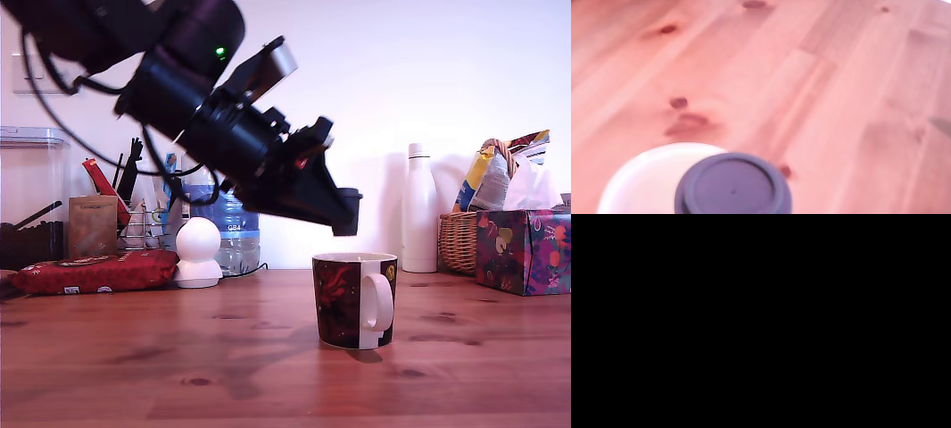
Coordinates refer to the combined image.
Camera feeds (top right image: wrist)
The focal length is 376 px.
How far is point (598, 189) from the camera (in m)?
0.268
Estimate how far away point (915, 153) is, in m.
0.310
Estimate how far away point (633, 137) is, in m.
0.299
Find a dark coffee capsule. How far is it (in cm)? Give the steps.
Location: (732, 200)
Endpoints: (674, 205), (791, 205)
Apparent size = 791 − 674 = 117 px
Physical size ≈ 3.3 cm
Depth = focal length × physical size / apparent size = 376 × 3.3 / 117 = 10.6 cm
